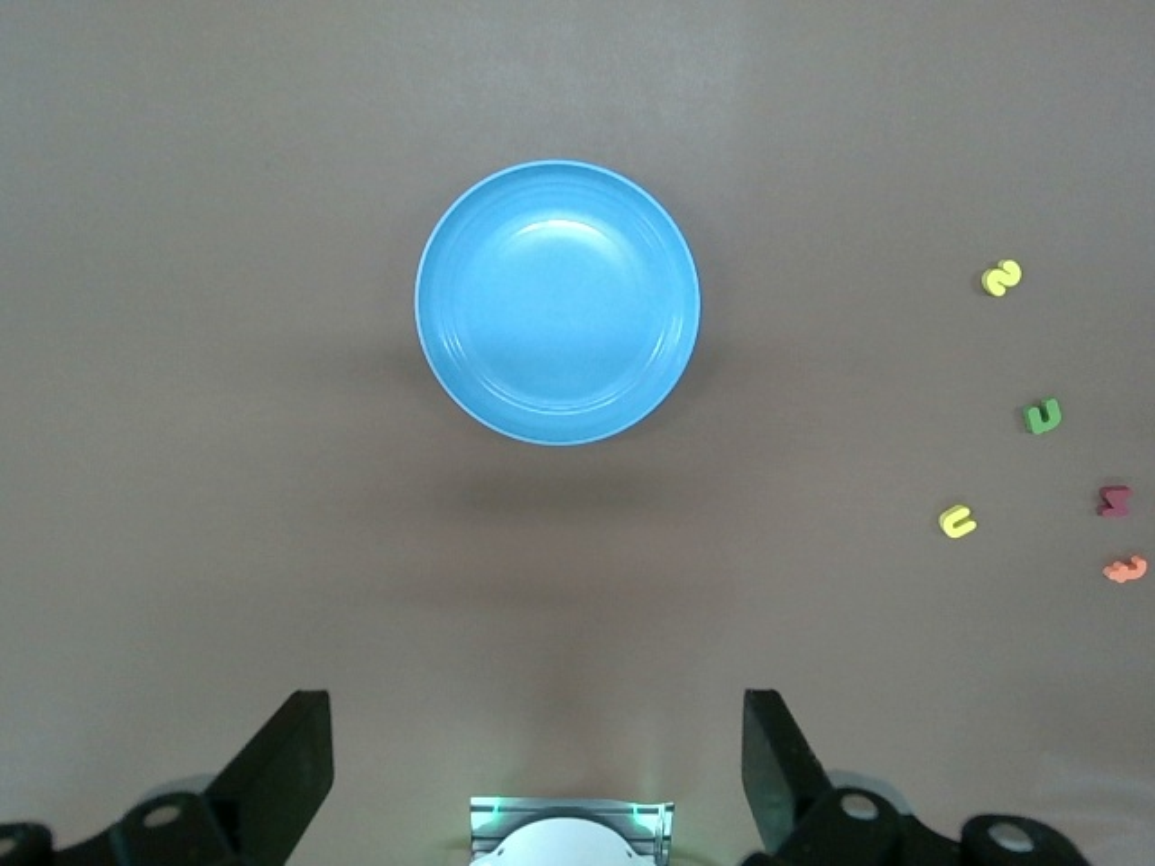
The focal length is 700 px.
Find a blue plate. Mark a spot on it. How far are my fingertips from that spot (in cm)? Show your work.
Where the fingertips would meet: at (539, 705), depth ≈ 16.4 cm
Blue plate: at (560, 304), depth ≈ 50.2 cm
Ahead = object depth - fingertip depth = 50.2 - 16.4 = 33.8 cm
Right of the fingertips ≈ -0.6 cm
Down from the fingertips ≈ -16.0 cm
Total distance = √(ahead² + right² + down²) = √(33.8² + (-0.6)² + (-16.0)²) = 37.4 cm
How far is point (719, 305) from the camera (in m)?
0.511
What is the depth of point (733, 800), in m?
0.666
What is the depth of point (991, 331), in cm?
52.0
